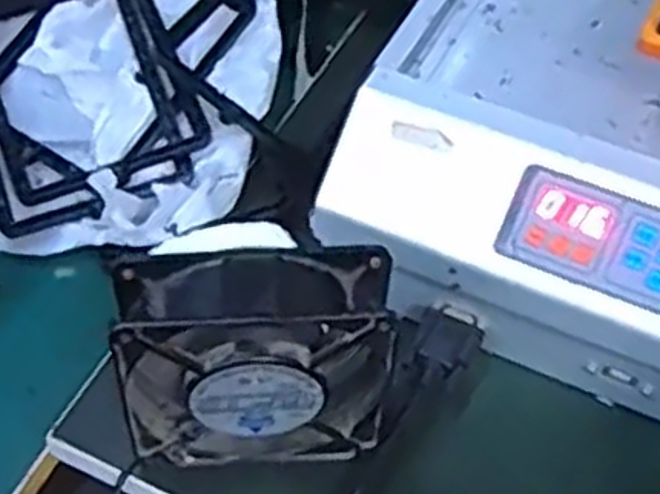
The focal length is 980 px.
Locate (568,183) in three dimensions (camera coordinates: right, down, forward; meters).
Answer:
(0.107, -0.027, 0.457)

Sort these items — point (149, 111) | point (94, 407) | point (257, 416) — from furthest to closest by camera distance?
point (149, 111) → point (94, 407) → point (257, 416)

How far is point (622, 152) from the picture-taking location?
1.533ft

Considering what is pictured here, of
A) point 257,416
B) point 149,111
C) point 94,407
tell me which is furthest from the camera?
point 149,111

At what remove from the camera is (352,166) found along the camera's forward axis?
1.581ft

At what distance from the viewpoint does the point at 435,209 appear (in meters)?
0.47

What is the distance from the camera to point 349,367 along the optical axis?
0.49 m

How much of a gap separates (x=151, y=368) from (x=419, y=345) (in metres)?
0.14

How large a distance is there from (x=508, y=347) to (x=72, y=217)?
259 millimetres

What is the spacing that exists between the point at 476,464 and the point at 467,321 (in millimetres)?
74

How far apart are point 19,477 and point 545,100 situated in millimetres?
319

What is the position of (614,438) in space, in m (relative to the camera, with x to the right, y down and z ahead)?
(0.145, 0.098, 0.505)

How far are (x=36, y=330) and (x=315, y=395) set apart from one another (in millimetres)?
185

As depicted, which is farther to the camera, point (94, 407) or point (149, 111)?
point (149, 111)

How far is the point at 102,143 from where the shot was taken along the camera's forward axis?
23.66 inches

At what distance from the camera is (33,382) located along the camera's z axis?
513 mm

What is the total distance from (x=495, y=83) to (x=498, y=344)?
0.13m

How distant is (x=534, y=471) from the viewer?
497 mm

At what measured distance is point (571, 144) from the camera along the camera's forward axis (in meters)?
0.47

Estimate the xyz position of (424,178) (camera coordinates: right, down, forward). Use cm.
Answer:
(4.4, -3.1, 47.6)

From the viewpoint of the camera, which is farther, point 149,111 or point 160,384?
point 149,111

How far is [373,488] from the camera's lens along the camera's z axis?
1.569 ft
